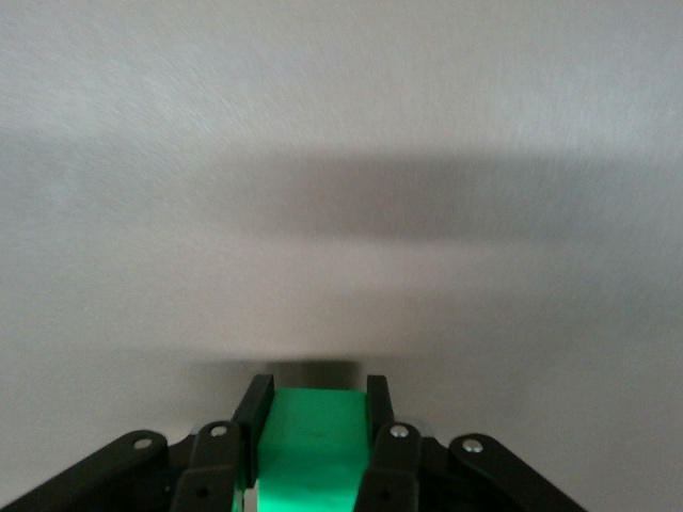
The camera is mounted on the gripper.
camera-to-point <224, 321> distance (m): 0.157
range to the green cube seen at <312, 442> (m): 0.122
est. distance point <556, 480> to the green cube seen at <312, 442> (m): 0.120
